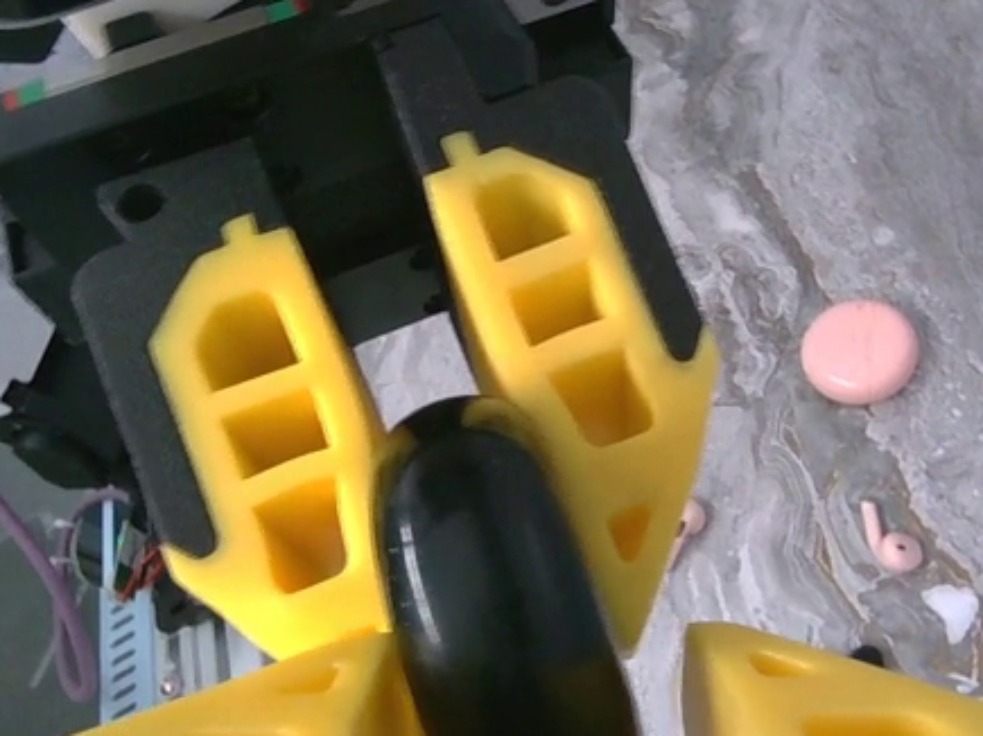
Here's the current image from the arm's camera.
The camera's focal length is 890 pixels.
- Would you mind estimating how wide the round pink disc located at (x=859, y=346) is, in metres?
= 0.049
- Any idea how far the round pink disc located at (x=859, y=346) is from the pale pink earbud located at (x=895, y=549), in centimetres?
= 8.8
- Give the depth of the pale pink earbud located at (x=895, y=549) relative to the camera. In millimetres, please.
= 345
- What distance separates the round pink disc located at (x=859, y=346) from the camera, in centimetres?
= 38.4
